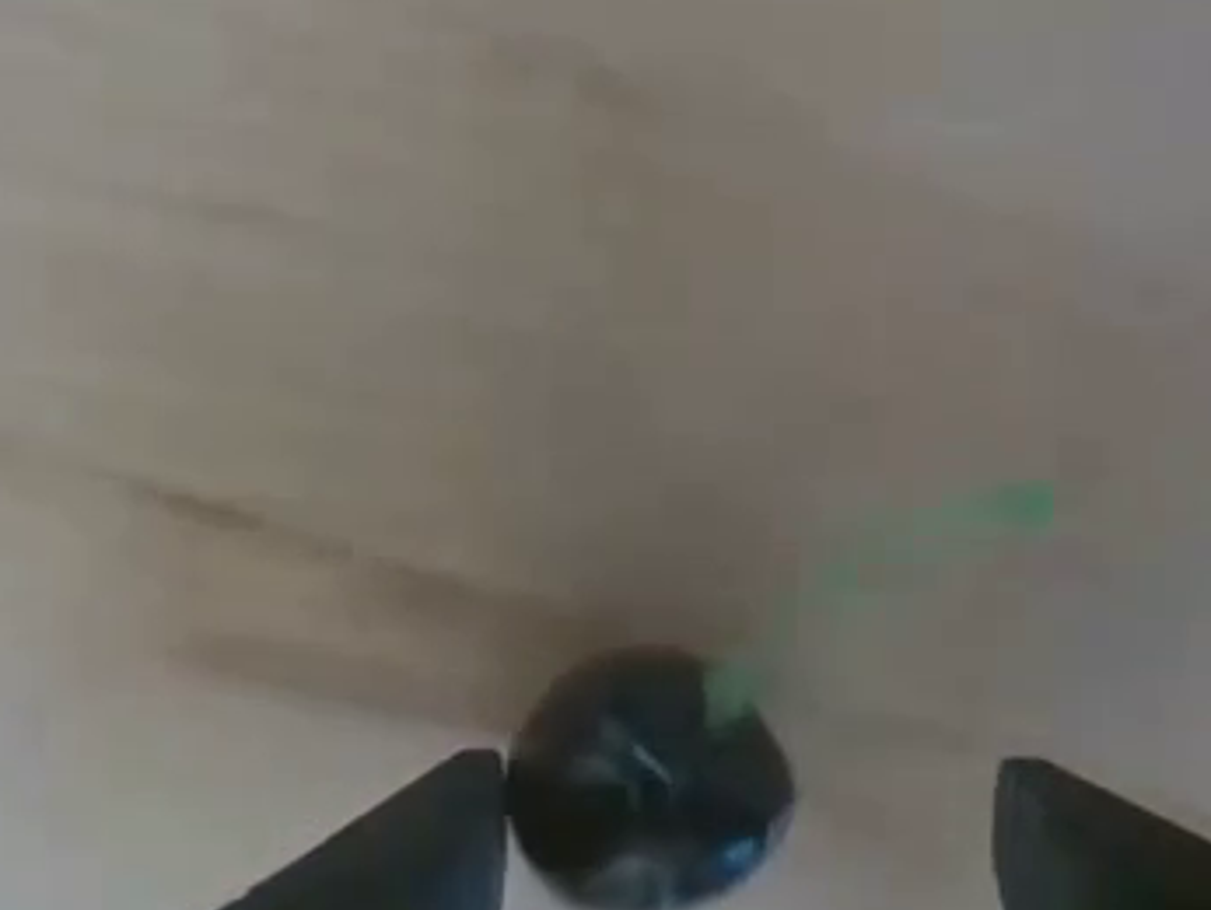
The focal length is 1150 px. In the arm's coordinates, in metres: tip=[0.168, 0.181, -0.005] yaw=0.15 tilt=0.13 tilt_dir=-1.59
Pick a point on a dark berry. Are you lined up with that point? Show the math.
Dark berry: at (645, 789)
Spot straight below the gripper: (769, 794)
Error right in the picture: about -0.011 m
Error up in the picture: about 0.008 m
Picture right, in the arm's axes = (cos(yaw), sin(yaw)) = (cos(0.15), sin(0.15)) = (0.989, 0.149)
Picture up, in the arm's axes = (-sin(yaw), cos(yaw)) = (-0.149, 0.989)
Move = error right * picture right + error up * picture up = -0.011 * (0.989, 0.149) + 0.008 * (-0.149, 0.989) = (-0.012, 0.006) m
Target = tip + move = (0.168, 0.181) + (-0.012, 0.006) = (0.156, 0.187) m
Length of the move = sqrt((-0.012)^2 + 0.006^2) = 0.013 m
Lined up (within 0.02 m)? 0.013 < 0.02, so yes
